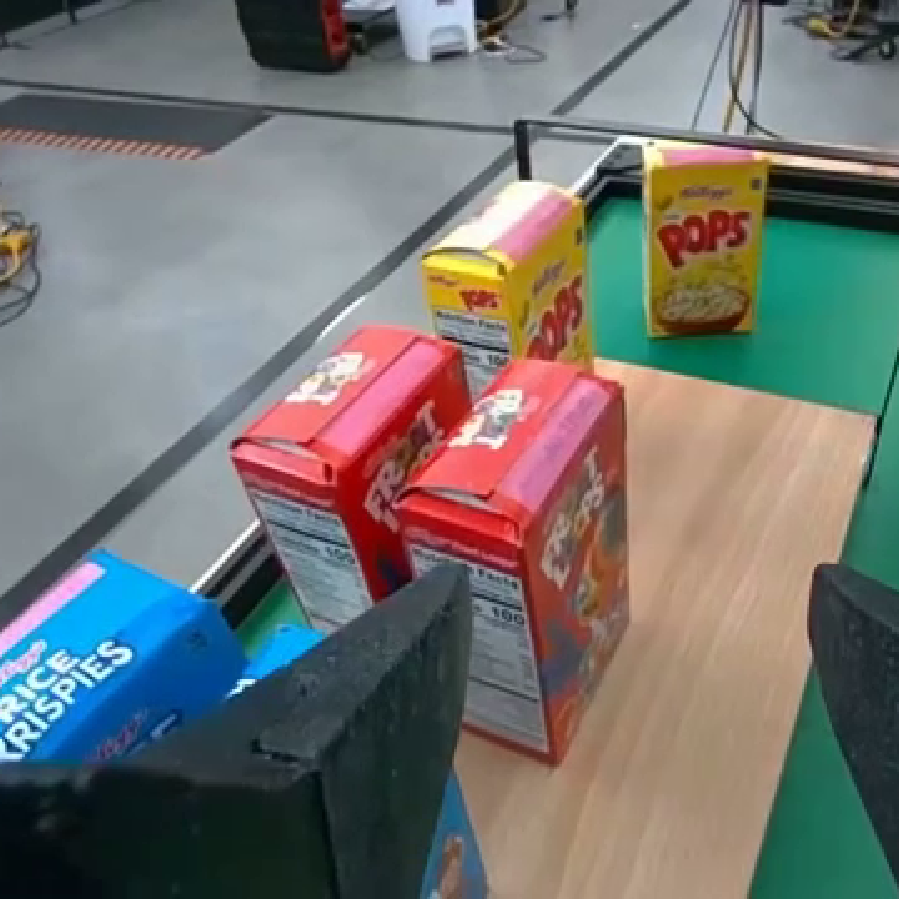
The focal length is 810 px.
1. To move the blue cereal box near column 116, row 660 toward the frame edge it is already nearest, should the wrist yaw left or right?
Right
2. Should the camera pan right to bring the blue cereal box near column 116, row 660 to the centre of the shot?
No
